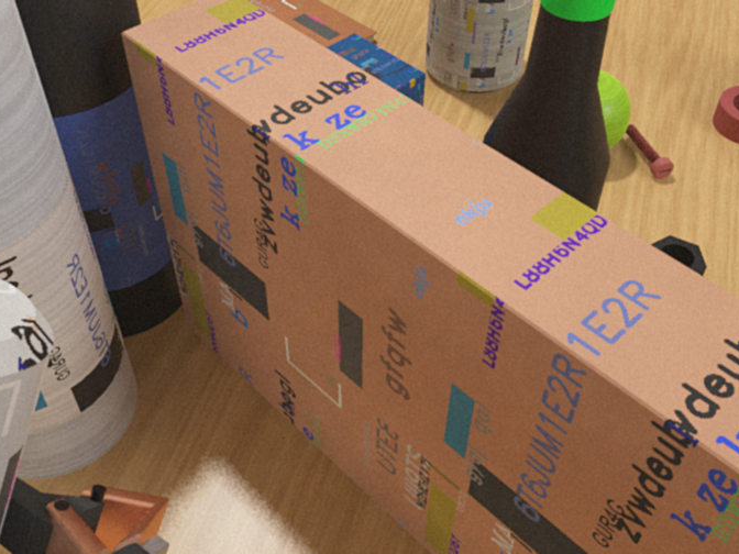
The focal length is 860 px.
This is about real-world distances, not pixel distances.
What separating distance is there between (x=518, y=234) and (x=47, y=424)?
0.25m

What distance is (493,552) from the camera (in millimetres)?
357

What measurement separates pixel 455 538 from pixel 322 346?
103mm

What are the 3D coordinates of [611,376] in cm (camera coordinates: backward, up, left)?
(-24.3, -2.8, -6.9)

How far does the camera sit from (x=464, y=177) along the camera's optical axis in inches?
11.84

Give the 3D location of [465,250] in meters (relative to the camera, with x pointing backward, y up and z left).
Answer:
(-0.276, 0.009, -0.031)

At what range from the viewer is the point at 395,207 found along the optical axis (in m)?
0.29

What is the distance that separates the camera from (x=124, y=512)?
274 millimetres

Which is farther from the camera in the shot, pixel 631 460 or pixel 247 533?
pixel 247 533

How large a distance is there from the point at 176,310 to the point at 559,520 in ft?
0.93

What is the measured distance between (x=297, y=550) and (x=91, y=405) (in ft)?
0.40

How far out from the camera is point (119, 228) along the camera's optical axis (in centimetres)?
44.0

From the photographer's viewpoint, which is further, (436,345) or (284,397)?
(284,397)

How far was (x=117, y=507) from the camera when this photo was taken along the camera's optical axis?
0.27 metres

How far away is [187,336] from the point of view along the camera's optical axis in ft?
1.63

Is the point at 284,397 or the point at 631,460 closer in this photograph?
the point at 631,460

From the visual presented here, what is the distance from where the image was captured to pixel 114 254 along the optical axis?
451mm
